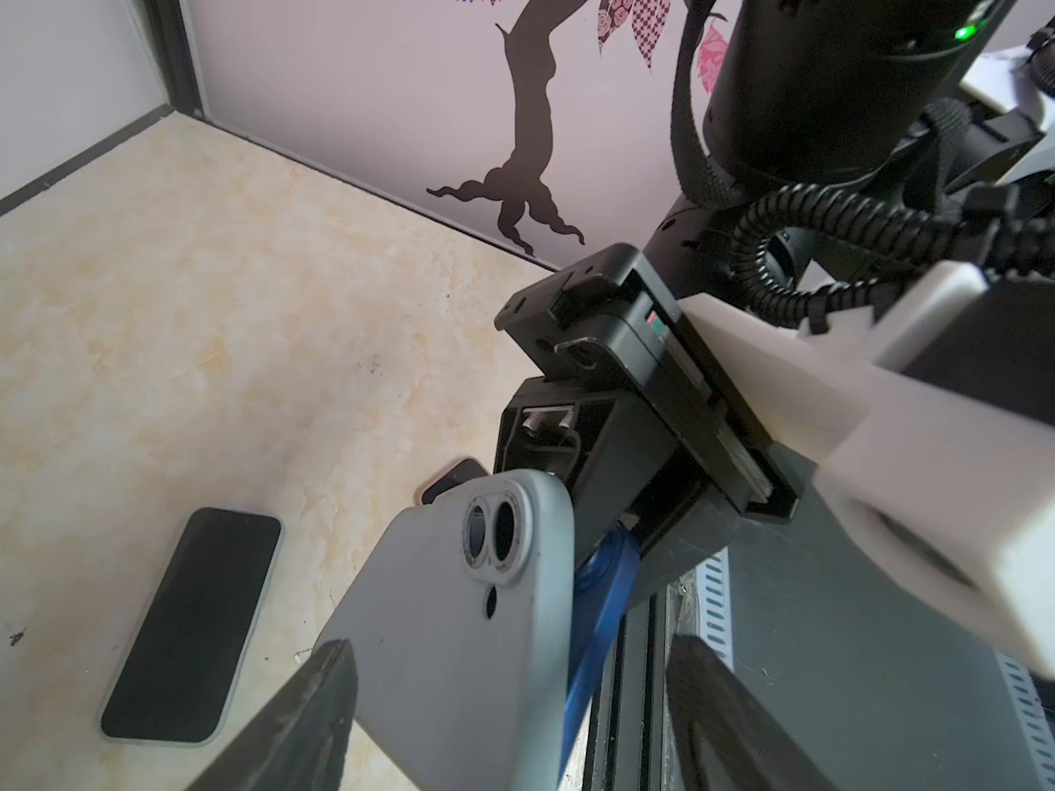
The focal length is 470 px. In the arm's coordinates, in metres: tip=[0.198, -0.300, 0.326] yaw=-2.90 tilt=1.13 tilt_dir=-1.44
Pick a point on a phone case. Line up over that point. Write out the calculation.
Phone case: at (453, 618)
Spot straight below the gripper: (496, 675)
Error right in the picture ~ -0.007 m
Error up in the picture ~ 0.016 m
Picture right, in the arm's axes = (cos(yaw), sin(yaw)) = (cos(-2.90), sin(-2.90)) = (-0.971, -0.239)
Picture up, in the arm's axes = (-sin(yaw), cos(yaw)) = (0.239, -0.971)
Move = error right * picture right + error up * picture up = -0.007 * (-0.971, -0.239) + 0.016 * (0.239, -0.971) = (0.011, -0.014) m
New position = tip + move = (0.198, -0.300) + (0.011, -0.014) = (0.209, -0.314) m
Length of the move = sqrt(0.011**2 + (-0.014)**2) = 0.018 m
Lined up already (within 0.02 m)? 0.018 < 0.02, so yes
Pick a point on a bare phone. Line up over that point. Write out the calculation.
Bare phone: at (168, 700)
Spot straight below the gripper: (496, 675)
Error right in the picture ~ -0.162 m
Error up in the picture ~ 0.024 m (measured parallel to the ground, though from here the point appears below the landing spot)
Picture right, in the arm's axes = (cos(yaw), sin(yaw)) = (cos(-2.90), sin(-2.90)) = (-0.971, -0.239)
Picture up, in the arm's axes = (-sin(yaw), cos(yaw)) = (0.239, -0.971)
Move = error right * picture right + error up * picture up = -0.162 * (-0.971, -0.239) + 0.024 * (0.239, -0.971) = (0.163, 0.015) m
New position = tip + move = (0.198, -0.300) + (0.163, 0.015) = (0.361, -0.285) m
Length of the move = sqrt(0.163**2 + 0.015**2) = 0.164 m
Lined up already (within 0.02 m)? 0.164 >= 0.02, so no
